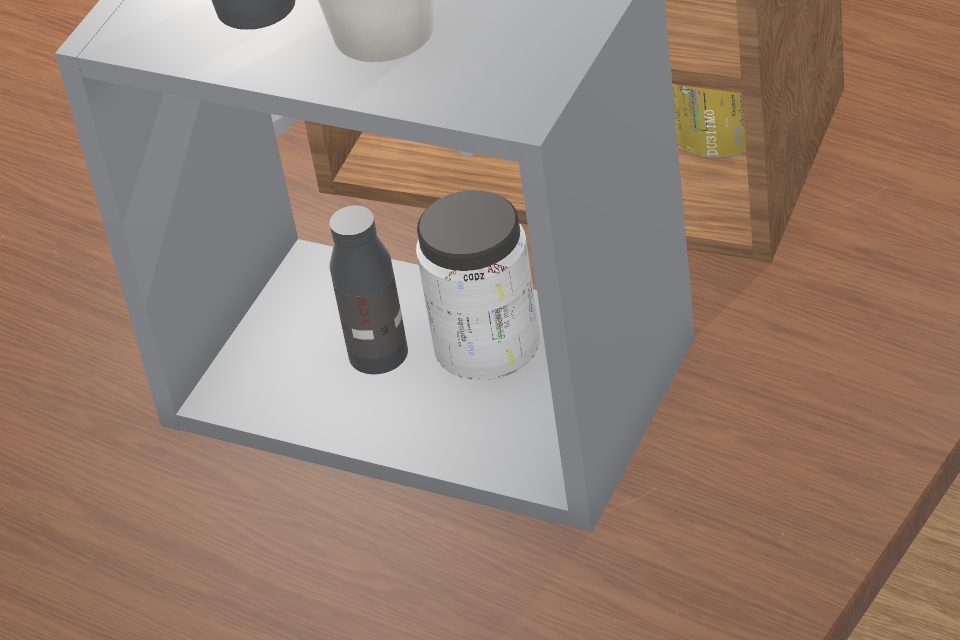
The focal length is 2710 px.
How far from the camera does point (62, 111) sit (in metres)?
2.17

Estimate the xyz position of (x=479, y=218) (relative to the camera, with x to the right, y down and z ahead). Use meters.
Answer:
(0.000, -0.068, 1.808)

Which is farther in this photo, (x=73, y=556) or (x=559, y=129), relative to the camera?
(x=73, y=556)

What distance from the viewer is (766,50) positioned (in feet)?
6.00

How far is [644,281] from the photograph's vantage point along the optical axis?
5.794 ft

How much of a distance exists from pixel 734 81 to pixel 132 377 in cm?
47.6

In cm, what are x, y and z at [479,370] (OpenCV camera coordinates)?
(0.0, 3.4, 185.0)

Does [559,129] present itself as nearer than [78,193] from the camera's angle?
Yes

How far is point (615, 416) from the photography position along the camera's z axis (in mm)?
1767

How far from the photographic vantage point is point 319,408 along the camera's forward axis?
186.4cm

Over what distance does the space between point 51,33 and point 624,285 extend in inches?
28.18

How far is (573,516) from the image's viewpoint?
5.799ft

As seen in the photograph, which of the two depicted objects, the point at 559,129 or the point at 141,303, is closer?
the point at 559,129

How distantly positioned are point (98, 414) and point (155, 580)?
170 millimetres

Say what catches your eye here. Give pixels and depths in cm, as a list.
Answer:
- jar (477, 285): 179.6 cm

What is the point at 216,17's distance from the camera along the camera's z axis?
1676 millimetres

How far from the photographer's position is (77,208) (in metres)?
2.08

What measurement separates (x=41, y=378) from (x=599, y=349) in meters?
0.45
